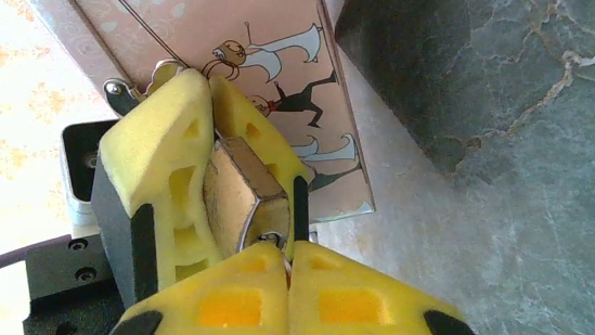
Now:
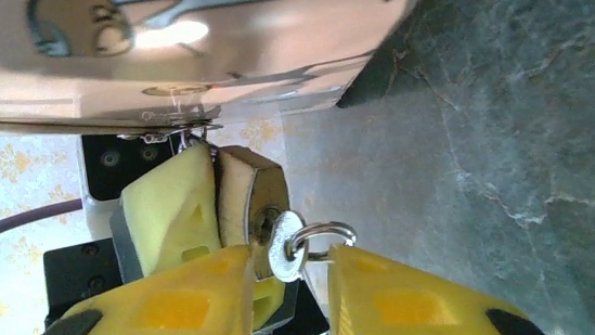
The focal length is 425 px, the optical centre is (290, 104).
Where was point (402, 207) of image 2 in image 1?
[556, 250]
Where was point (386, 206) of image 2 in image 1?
[514, 241]
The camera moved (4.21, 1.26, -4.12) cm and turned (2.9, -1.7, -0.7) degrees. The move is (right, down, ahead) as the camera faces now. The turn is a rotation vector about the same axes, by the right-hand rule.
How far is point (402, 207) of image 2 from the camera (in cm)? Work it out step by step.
Match in image 1: (556, 250)
Lens distortion: small
With the camera's turn undone = (556, 250) rotated by (-2.9, 1.7, 0.7) degrees = (577, 281)
Parallax in x = 577 - 402 = 175 px
Pixels from centre = 577 - 290 = 287 px
Depth = (focal length · move right - pixels from centre · move ahead) / parallax = (425 · 4.21 - 287 · (-4.12)) / 175 = (1789.25 - (-1182.44)) / 175 = 2971.69 / 175 = 17.0 cm
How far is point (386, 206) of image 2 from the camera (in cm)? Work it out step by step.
Match in image 1: (514, 241)
Lens distortion: small
With the camera's turn undone = (514, 241) rotated by (-2.9, 1.7, 0.7) degrees = (533, 271)
Parallax in x = 533 - 386 = 147 px
Pixels from centre = 533 - 290 = 243 px
Depth = (focal length · move right - pixels from centre · move ahead) / parallax = (425 · 4.21 - 243 · (-4.12)) / 147 = (1789.25 - (-1001.16)) / 147 = 2790.41 / 147 = 19.0 cm
